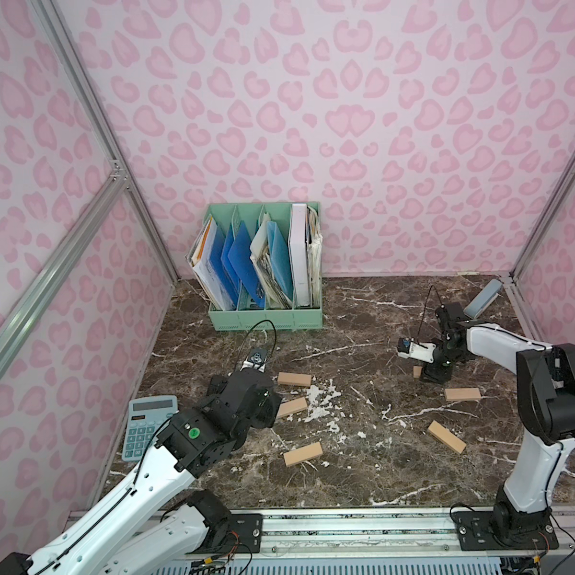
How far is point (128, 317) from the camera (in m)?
1.018
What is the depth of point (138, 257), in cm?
106.9
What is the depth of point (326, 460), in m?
0.851
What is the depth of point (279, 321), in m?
1.065
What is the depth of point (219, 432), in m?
0.509
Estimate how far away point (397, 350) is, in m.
0.917
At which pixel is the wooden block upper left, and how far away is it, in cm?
(298, 379), 98.6 cm
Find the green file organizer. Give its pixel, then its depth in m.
(254, 266), 0.973 m
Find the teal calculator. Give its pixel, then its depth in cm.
(141, 411), 90.3 cm
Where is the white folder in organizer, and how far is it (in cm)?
(299, 251), 96.1 cm
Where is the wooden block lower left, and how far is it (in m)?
(313, 451), 0.858 m
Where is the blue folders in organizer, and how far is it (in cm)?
(235, 265), 100.8 cm
